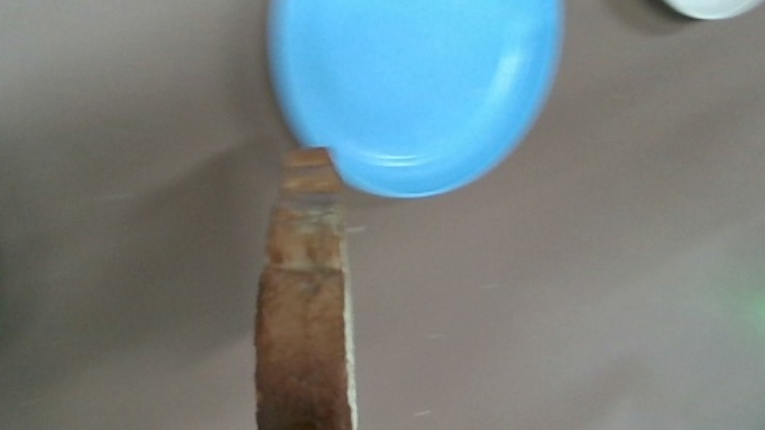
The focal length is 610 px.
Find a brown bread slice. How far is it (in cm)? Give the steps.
Location: (306, 380)
Edges: (258, 352), (351, 349)
Span in the image = sqrt((351 - 258)^2 + (352 - 349)^2) = 93 px
Actual span ≈ 1.9 cm
Depth = focal length * actual span / span in the image = 610 * 1.9 / 93 = 12.5 cm
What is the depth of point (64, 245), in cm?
35.4
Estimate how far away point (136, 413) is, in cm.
41.3
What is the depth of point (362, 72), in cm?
37.8
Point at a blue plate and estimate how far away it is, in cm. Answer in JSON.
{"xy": [418, 30], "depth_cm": 38.3}
